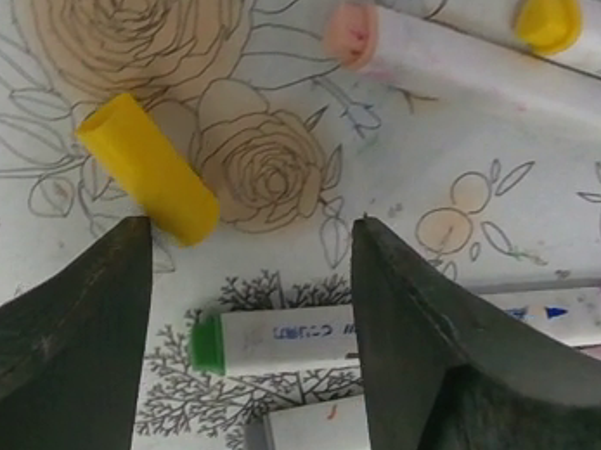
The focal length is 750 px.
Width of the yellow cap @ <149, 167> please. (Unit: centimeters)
1.2 cm
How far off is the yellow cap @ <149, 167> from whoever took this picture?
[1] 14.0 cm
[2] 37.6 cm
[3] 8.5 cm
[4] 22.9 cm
[1]
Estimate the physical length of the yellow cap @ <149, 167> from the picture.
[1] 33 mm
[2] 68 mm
[1]
